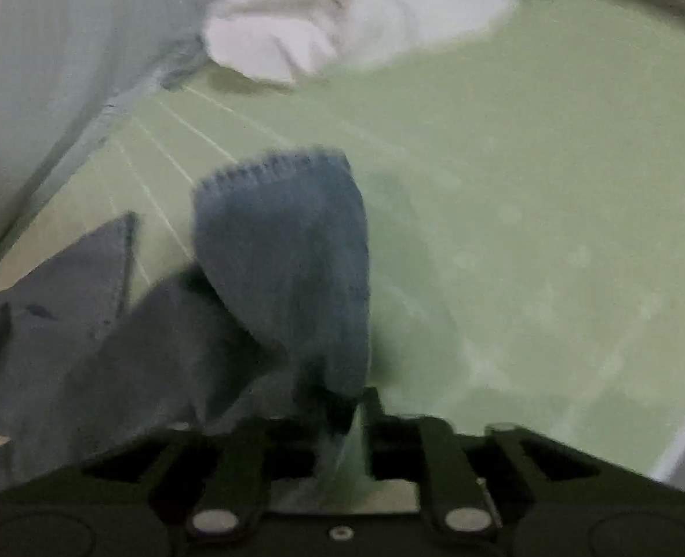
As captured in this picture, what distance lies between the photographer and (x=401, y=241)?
0.246 meters

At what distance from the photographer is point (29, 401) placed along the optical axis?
0.282m

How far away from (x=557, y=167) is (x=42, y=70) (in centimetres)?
54.7

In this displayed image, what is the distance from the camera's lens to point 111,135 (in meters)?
0.491

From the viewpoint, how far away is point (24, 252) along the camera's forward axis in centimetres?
43.9

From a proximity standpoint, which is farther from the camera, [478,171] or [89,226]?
[89,226]

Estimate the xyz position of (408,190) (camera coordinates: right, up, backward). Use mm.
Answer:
(41, 56, -267)

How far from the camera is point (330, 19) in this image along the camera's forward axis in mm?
335

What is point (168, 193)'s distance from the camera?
36.5cm

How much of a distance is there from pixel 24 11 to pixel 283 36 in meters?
0.336

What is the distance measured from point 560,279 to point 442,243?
0.069 m

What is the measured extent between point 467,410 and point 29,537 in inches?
6.91

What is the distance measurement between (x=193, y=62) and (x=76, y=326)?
0.377m

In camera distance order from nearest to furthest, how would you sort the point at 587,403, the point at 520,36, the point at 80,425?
the point at 587,403 < the point at 80,425 < the point at 520,36

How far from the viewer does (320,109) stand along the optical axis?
0.352 m

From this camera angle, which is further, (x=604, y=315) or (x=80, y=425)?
(x=80, y=425)

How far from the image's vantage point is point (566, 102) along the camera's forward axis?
0.265m

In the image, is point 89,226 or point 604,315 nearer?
point 604,315

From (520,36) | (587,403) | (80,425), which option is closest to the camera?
(587,403)

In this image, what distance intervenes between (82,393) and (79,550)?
0.268 m

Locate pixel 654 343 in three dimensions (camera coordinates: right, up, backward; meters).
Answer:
(0.149, -0.030, -0.165)

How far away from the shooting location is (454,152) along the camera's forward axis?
10.69 inches

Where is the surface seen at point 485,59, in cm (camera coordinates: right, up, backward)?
(12.1, 18.8, -32.0)
